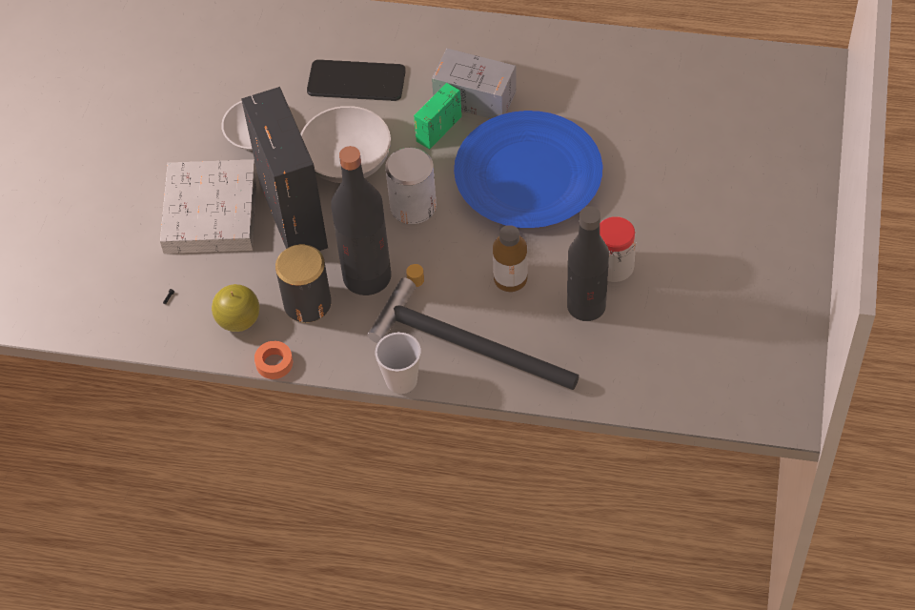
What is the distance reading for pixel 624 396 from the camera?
2618 mm

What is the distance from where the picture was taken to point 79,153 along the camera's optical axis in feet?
9.56

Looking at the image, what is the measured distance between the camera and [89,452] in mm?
3516

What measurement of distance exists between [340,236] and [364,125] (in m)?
0.33

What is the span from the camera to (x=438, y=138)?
114.08 inches

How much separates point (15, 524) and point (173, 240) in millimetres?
944

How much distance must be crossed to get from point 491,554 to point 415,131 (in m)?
0.89

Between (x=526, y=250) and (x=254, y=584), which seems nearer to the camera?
(x=526, y=250)

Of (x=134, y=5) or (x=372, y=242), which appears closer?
(x=372, y=242)

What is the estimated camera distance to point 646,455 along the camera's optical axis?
3.46m

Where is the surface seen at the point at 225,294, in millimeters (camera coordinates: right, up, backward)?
(-350, 15, -2667)

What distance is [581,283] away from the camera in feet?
8.57

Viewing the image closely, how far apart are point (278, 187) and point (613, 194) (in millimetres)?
552

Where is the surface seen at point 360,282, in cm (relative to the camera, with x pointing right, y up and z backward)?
(-14.8, 3.4, -270.8)

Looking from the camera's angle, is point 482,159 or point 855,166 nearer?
point 855,166

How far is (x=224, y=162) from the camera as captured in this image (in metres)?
2.85

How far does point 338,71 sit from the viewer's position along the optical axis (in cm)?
298.3
